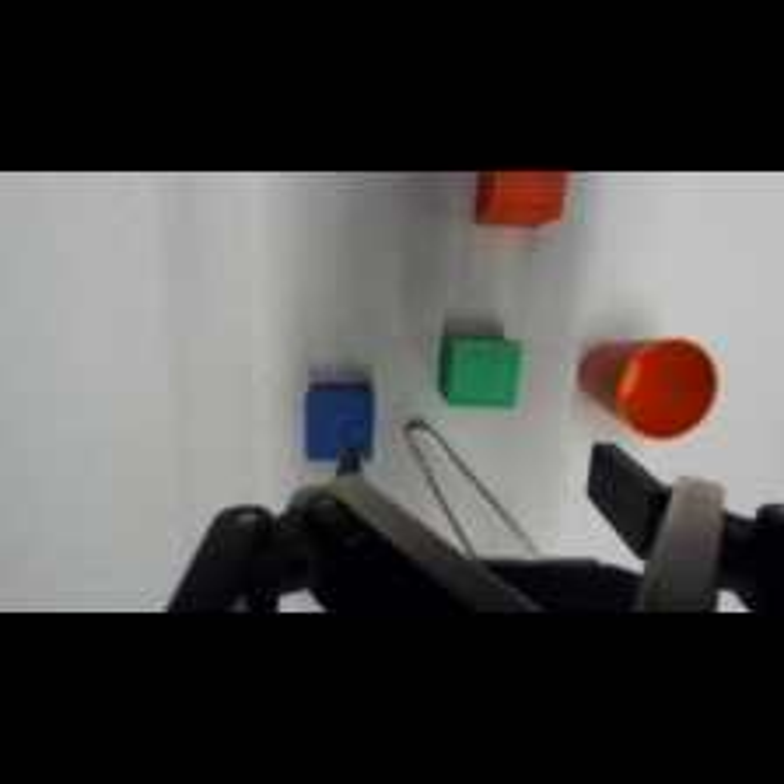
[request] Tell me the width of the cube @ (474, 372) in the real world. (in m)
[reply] 0.062
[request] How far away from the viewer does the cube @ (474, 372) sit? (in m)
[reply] 0.340
